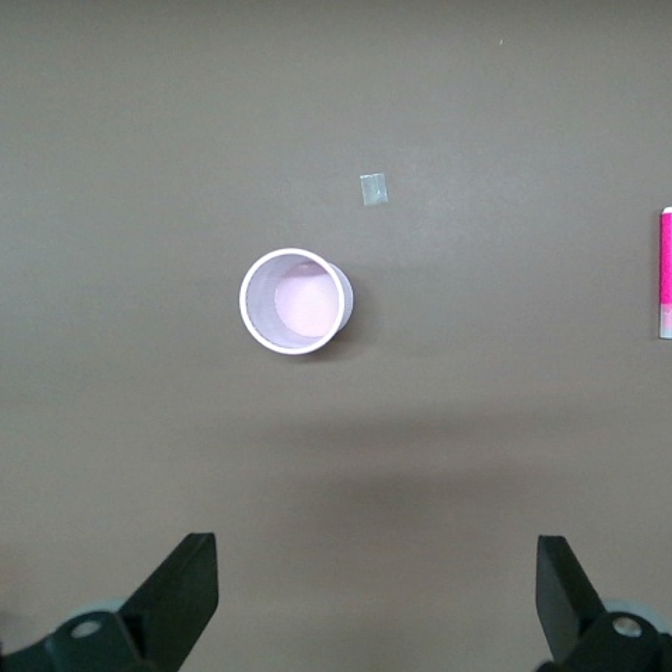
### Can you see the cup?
Yep.

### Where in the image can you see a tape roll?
No tape roll in this image.

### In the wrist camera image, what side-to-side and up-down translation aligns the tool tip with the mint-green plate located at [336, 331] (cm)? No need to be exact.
Can't see any mint-green plate.

